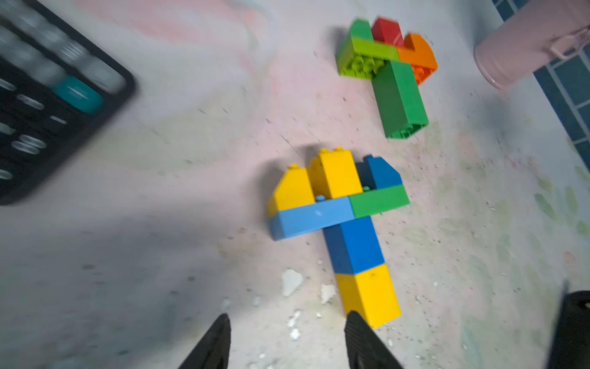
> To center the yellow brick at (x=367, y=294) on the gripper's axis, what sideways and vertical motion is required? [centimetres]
6.1 centimetres right, 4.5 centimetres down
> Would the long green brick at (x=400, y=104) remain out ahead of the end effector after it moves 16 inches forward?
No
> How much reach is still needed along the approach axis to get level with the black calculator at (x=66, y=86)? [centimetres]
9.6 centimetres
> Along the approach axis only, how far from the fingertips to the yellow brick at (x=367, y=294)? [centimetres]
4.8 centimetres
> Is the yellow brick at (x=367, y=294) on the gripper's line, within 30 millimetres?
No
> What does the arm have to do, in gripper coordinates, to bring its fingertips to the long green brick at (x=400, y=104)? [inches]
4.8 inches right, 2.8 inches up, 7.1 inches forward
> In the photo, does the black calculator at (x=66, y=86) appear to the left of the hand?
Yes
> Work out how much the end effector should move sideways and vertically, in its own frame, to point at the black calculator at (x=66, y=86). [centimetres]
15.1 centimetres left, 8.8 centimetres up
